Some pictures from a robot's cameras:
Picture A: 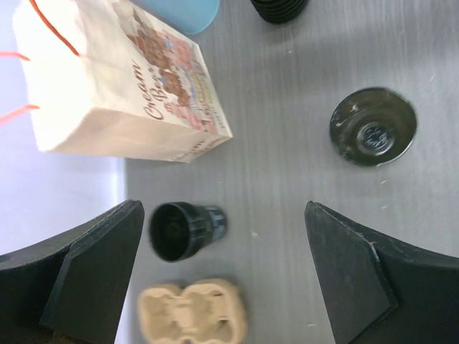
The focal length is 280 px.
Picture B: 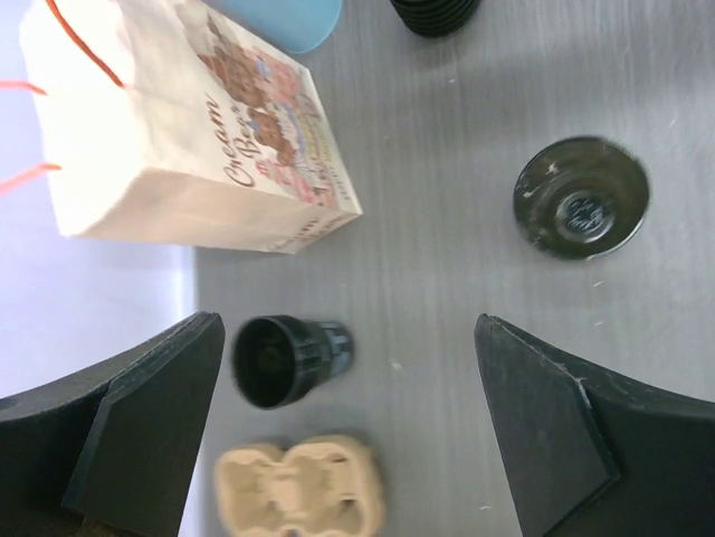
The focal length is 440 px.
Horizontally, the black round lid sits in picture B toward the right.
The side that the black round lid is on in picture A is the right.
